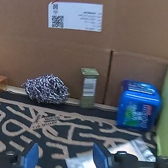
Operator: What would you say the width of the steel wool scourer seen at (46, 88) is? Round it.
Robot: Around 5 cm.
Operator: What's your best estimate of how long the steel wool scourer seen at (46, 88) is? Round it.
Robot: Around 6 cm.
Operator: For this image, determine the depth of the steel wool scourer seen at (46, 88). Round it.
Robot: Around 29 cm.
